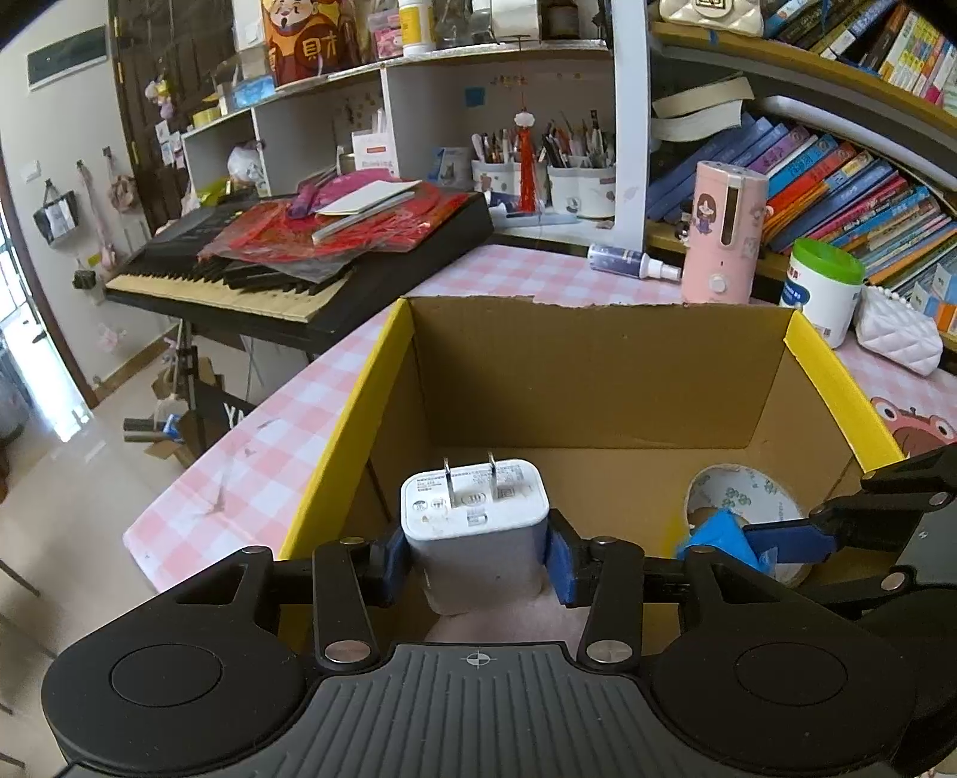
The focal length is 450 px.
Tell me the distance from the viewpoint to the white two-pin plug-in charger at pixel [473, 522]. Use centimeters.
12.0
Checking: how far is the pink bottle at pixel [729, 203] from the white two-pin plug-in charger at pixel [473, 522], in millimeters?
426
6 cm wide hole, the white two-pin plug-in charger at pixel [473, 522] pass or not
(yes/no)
yes
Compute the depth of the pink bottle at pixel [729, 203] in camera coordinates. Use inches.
14.4
